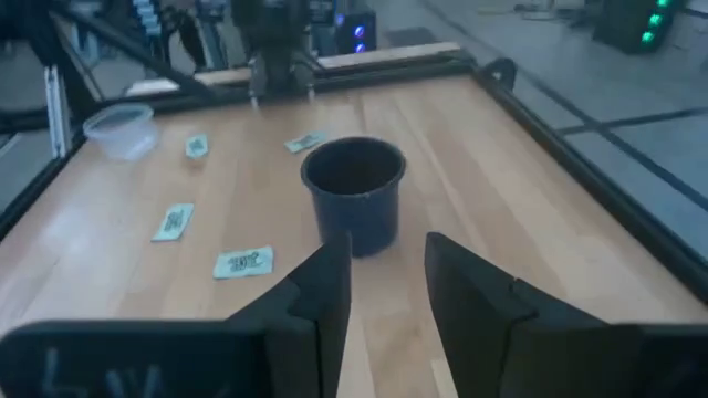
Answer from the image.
Determine whether the spot at <129, 315> is located at a distance greater than 20 cm from the camera.
A: Yes B: No
-> A: Yes
how much behind the spot at <195, 205> is the spot at <625, 69>
A: 119.1 cm B: 62.1 cm C: 32.4 cm D: 228.3 cm
-> D: 228.3 cm
I want to know how far the spot at <433, 221> is from the camera.
A: 40.6 cm B: 66.0 cm C: 24.9 cm
-> A: 40.6 cm
i need the depth for the spot at <698, 75>
A: 122.2 cm B: 535.2 cm C: 1120.1 cm D: 255.7 cm
-> D: 255.7 cm
Let me know the depth of the spot at <462, 58>.
A: 72.6 cm B: 184.1 cm C: 115.6 cm
-> A: 72.6 cm
Range to the spot at <690, 126>?
A: 208.1 cm B: 352.6 cm
-> A: 208.1 cm
Give an estimate of the distance between the spot at <462, 58> and the spot at <195, 205>.
A: 58.2 cm B: 104.1 cm
-> A: 58.2 cm
